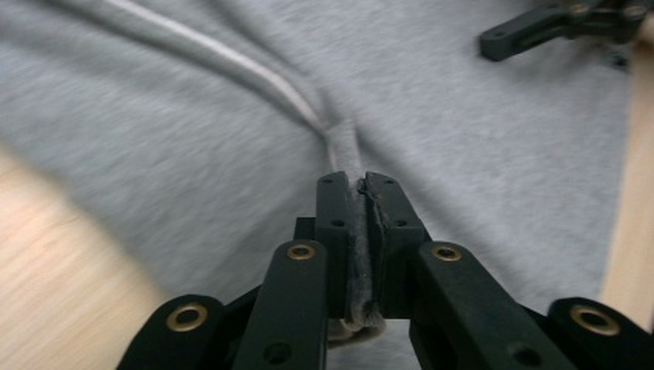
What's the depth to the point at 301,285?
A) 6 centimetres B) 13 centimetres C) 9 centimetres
A)
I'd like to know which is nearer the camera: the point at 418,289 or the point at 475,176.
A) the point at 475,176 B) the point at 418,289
B)
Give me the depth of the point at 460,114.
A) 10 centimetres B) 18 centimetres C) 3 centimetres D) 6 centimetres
B)
